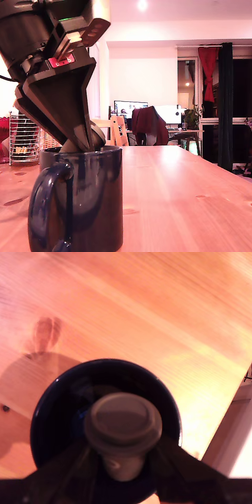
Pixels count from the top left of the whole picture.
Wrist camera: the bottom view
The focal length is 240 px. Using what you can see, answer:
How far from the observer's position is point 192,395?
9.32 inches

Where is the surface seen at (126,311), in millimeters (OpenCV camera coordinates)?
(0, -65, 233)

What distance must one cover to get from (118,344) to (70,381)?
0.324 feet

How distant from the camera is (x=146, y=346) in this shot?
23.4 centimetres

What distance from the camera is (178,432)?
0.451ft

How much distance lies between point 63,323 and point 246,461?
0.220 m

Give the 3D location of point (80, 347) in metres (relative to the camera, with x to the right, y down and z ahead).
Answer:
(-0.044, -0.029, 0.224)

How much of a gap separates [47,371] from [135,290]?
0.384 feet

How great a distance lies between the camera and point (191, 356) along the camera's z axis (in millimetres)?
239

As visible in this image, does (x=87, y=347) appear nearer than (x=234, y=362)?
Yes

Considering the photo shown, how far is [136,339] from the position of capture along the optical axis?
0.233 metres

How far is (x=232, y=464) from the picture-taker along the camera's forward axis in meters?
0.235

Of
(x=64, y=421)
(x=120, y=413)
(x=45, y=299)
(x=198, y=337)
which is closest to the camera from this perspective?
(x=120, y=413)

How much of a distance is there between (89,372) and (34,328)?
0.108 metres

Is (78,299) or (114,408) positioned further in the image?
(78,299)

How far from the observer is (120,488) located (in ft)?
0.419

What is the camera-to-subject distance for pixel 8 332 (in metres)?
0.215
